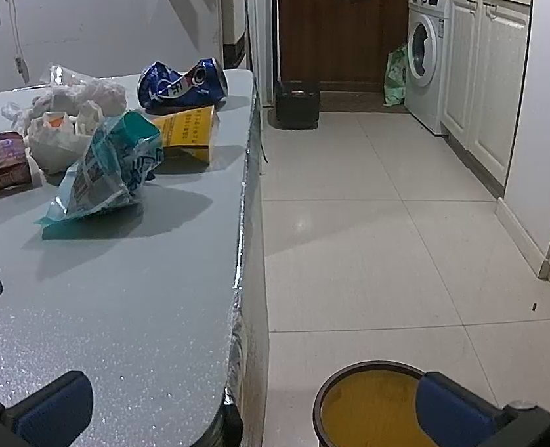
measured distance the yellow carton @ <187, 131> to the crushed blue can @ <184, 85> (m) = 0.17
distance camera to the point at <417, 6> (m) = 2.69
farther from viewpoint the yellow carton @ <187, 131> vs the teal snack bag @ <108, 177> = yellow carton
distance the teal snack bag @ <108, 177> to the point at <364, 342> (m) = 1.08
